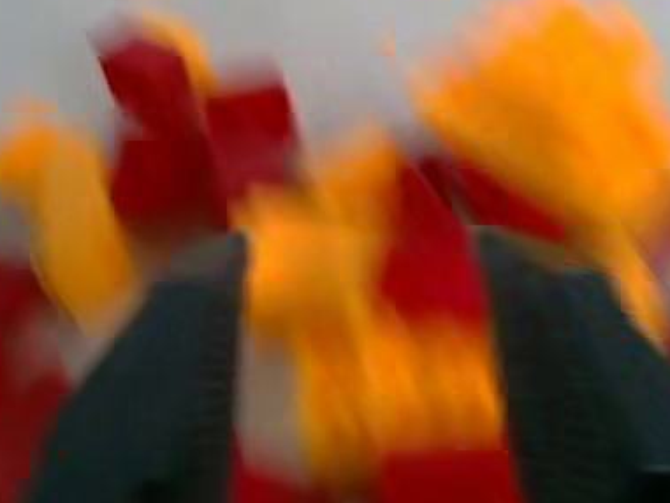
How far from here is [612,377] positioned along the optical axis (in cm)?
6.5

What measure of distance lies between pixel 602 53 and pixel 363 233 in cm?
7.5

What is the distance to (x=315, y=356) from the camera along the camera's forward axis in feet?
0.533

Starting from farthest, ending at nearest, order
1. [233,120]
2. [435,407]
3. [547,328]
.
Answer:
[233,120] → [435,407] → [547,328]

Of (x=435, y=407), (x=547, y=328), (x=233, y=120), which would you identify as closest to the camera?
(x=547, y=328)

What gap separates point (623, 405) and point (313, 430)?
100 millimetres

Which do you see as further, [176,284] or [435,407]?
[435,407]

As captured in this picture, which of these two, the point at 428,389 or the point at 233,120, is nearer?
the point at 428,389

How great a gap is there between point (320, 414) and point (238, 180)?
69mm

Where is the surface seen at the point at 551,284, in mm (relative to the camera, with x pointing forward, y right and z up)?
(76, 23, -3)

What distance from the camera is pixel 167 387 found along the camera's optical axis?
67 millimetres

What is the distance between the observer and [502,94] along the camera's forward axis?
0.172m

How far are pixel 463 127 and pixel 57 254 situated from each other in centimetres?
11.2

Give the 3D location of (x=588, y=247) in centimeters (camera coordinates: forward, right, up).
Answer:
(16.7, 6.1, 0.1)

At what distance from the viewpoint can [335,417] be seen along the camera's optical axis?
0.153m

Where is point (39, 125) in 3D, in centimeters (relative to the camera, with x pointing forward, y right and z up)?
(24.2, -10.5, 4.5)

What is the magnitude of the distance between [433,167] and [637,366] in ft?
0.430

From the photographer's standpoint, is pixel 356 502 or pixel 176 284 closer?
pixel 176 284

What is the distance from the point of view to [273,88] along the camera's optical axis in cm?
21.7

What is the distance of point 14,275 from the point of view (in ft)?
0.629

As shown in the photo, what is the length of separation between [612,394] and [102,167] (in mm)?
172

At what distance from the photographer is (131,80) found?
21.8 centimetres

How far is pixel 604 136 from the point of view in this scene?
16.1cm
